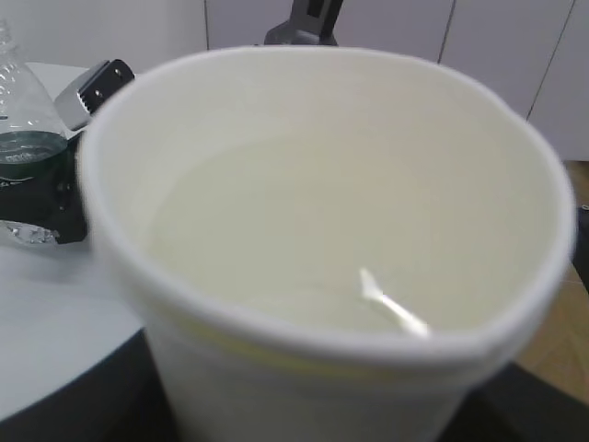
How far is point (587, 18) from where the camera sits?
0.98m

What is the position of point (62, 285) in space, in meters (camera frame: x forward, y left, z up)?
(0.338, 0.172, -0.059)

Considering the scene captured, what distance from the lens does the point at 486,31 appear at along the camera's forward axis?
3.326 feet

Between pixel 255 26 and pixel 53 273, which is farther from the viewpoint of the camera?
pixel 255 26

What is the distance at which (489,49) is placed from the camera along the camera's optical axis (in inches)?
40.53

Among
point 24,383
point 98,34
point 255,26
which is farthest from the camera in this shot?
point 255,26

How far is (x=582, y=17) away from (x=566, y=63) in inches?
3.93

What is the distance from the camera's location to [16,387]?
277mm

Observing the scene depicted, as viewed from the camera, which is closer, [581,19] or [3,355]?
[3,355]

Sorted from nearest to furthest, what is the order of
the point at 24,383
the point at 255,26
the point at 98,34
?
the point at 24,383
the point at 98,34
the point at 255,26

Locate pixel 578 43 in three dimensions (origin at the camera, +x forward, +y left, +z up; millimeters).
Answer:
(1007, -626, 358)

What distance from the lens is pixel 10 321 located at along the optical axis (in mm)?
313

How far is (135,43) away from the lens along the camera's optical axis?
0.99 meters

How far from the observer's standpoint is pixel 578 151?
1.14m

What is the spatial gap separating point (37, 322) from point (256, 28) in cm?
119.4

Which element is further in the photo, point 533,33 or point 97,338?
point 533,33

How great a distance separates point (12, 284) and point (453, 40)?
991 mm

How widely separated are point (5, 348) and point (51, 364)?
36 mm

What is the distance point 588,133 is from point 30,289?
1.23m

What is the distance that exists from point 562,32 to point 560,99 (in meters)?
0.15

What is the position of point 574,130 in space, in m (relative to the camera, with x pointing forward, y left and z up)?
(1.110, -0.680, 0.184)

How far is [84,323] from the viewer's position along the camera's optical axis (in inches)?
12.31

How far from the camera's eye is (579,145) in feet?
3.73
